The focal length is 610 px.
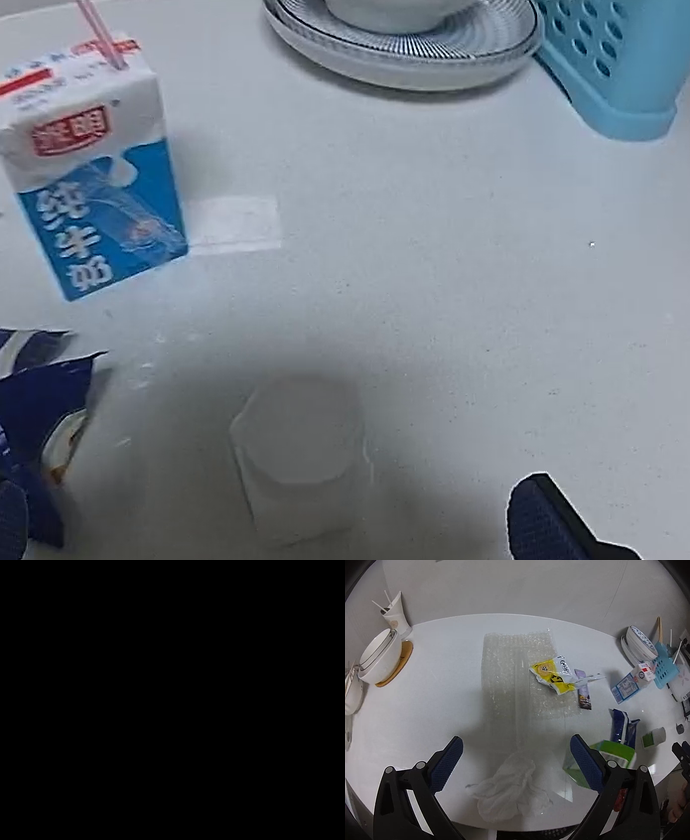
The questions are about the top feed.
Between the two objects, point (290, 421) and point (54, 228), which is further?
point (54, 228)

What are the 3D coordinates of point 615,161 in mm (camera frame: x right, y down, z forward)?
(173, -76, 358)

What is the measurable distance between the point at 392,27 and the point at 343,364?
22.8 cm

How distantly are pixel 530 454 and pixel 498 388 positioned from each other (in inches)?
1.29

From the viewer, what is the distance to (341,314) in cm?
27.4

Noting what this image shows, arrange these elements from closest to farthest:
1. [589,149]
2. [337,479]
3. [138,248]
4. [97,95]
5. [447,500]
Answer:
1. [337,479]
2. [97,95]
3. [447,500]
4. [138,248]
5. [589,149]

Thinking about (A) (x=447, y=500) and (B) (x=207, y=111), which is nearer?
(A) (x=447, y=500)

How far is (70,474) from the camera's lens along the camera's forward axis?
0.219 m

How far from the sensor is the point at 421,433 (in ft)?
0.801

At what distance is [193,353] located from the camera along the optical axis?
0.841 ft

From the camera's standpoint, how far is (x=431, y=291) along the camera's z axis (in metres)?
0.286

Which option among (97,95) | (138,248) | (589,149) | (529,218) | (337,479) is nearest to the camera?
(337,479)

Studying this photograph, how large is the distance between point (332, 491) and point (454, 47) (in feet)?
1.022

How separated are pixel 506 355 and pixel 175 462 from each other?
15.1cm

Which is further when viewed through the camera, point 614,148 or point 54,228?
point 614,148

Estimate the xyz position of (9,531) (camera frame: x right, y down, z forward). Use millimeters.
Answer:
(-58, 44, 88)

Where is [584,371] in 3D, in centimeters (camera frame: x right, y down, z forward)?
(11.2, 4.0, 26.8)

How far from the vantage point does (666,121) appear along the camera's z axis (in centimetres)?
36.7

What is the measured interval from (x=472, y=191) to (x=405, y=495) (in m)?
0.172

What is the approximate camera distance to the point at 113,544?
0.205 m

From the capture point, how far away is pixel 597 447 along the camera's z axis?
0.246 meters

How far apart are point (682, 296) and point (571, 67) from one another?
0.173 metres

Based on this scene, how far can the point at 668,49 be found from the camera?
318 mm
